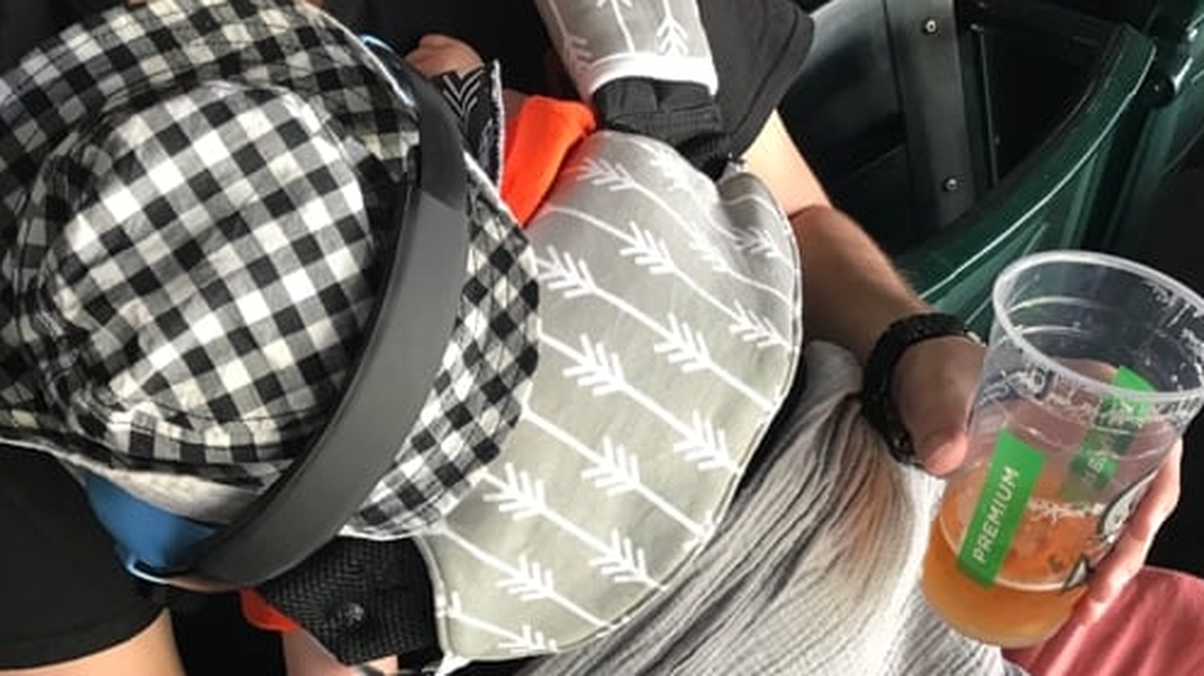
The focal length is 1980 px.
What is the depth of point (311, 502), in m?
0.664
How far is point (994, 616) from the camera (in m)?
0.874
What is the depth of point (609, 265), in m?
0.789
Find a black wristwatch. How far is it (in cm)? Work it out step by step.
Position in the image: (885, 374)
Edges: (878, 432), (924, 313)
Size in the image = sqrt((924 - 878)**2 + (432 - 313)**2) = 128 px
Physical size ~ 6.1 cm
Distance from the camera = focal length * physical size / size in the image = 1980 * 6.1 / 128 = 94.4 cm
